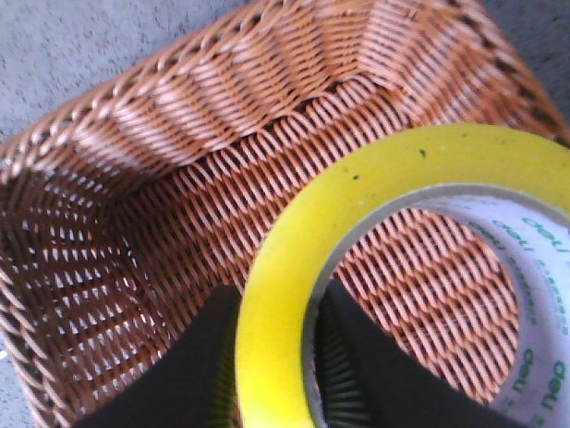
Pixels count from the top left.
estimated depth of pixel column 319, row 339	10 centimetres
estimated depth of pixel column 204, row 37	19 centimetres
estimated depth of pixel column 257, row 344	10 centimetres
